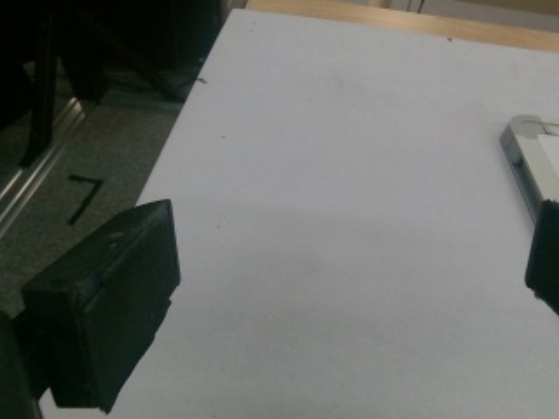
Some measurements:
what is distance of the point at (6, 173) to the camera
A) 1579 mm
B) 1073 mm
B)
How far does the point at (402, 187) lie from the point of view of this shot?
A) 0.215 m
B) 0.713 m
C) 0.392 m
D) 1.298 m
A)
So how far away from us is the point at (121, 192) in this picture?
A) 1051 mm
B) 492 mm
A)
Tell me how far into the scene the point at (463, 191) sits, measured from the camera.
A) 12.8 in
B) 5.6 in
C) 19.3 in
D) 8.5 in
D)
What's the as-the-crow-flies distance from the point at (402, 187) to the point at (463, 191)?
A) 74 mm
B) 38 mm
B)
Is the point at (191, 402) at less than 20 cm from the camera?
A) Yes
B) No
A)
